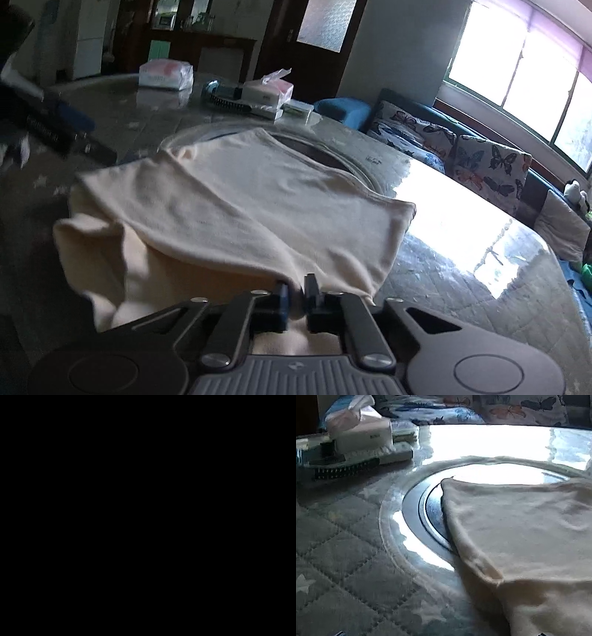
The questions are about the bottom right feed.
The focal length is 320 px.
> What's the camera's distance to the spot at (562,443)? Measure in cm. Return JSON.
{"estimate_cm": 57.4}
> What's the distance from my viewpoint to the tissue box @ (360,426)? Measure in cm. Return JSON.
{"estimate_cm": 45.2}
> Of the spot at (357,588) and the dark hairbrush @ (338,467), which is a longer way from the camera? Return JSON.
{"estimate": "dark hairbrush @ (338,467)"}
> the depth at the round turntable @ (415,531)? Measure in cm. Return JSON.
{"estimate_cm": 30.3}
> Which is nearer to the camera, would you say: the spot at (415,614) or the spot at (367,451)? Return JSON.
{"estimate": "spot at (415,614)"}
